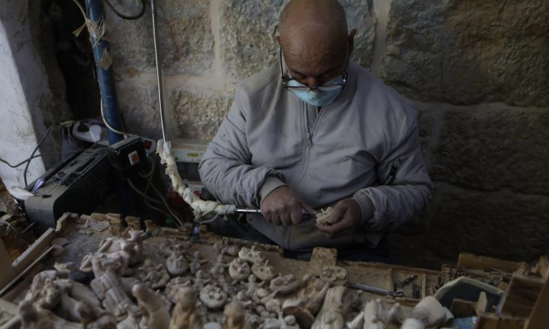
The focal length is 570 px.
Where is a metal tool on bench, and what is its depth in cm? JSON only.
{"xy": [259, 211], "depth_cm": 123.2}
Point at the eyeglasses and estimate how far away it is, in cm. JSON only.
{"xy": [310, 88], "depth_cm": 118.5}
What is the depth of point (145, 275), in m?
1.067
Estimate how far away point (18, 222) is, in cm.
127.0
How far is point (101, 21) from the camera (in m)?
1.485
